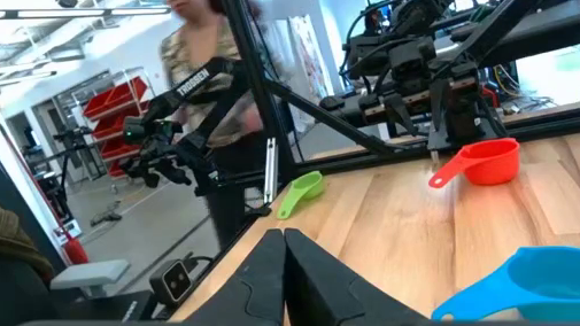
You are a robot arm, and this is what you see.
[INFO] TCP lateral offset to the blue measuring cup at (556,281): 9.7 inches to the right
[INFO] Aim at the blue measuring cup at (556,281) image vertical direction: down
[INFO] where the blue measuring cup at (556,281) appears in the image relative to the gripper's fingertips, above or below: below
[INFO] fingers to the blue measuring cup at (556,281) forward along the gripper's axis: 6.3 inches
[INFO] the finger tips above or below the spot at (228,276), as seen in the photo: above
